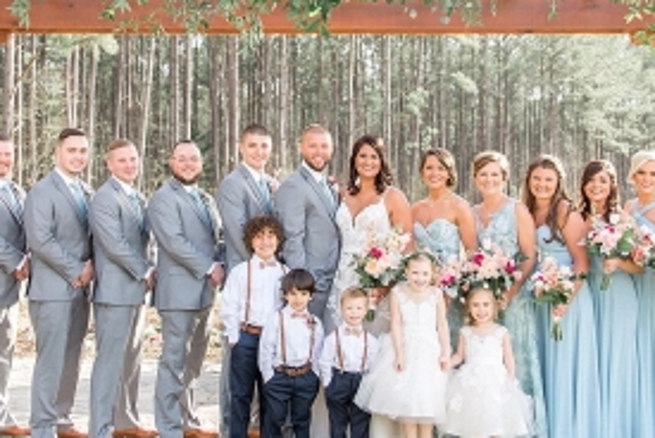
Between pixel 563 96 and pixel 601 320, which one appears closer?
pixel 601 320

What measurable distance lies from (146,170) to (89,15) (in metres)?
18.2

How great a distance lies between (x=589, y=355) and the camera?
580 cm

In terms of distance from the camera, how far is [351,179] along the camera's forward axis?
590cm

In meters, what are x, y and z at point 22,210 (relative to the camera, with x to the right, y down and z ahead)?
(-1.87, -0.06, 6.24)

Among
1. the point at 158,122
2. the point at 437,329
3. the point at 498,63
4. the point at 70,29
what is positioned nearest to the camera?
the point at 437,329

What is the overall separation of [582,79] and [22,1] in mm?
24866

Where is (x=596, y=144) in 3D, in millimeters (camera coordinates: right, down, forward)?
(8583, -2434, 32690)

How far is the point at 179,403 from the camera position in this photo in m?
6.06

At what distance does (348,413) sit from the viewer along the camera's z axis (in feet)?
18.6

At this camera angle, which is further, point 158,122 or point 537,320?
point 158,122

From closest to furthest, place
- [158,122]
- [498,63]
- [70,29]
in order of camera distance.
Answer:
[70,29]
[158,122]
[498,63]

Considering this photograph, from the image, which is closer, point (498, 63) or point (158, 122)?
point (158, 122)

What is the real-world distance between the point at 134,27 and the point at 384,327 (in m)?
2.60

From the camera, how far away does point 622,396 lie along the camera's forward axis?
231 inches

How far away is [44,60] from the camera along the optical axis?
73.4ft

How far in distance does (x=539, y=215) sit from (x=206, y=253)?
193 cm

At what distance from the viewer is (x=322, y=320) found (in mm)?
5820

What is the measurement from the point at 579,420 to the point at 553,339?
18.2 inches

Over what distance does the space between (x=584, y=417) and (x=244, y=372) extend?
1888 millimetres

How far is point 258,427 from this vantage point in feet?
20.3

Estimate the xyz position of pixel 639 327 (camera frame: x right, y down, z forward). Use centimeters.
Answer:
(175, 60, 586)

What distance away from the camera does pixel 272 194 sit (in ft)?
20.0
